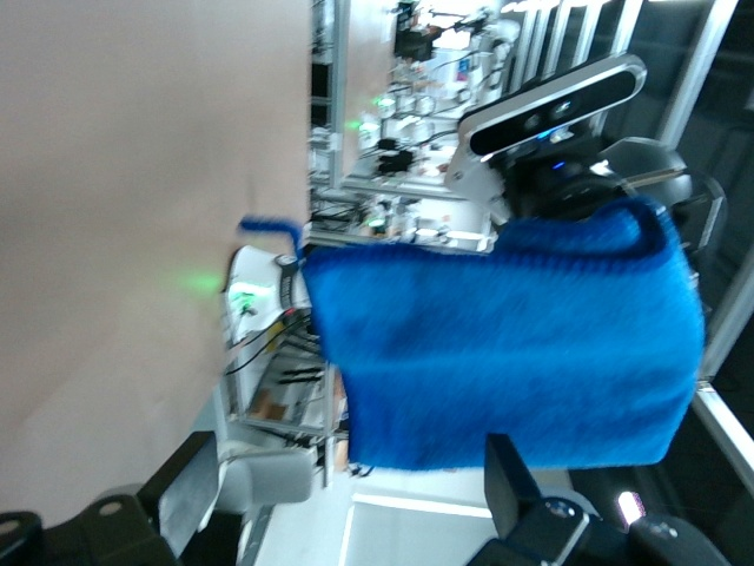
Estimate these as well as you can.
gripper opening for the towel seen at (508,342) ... 4.0 inches
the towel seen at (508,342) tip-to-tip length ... 6.3 inches
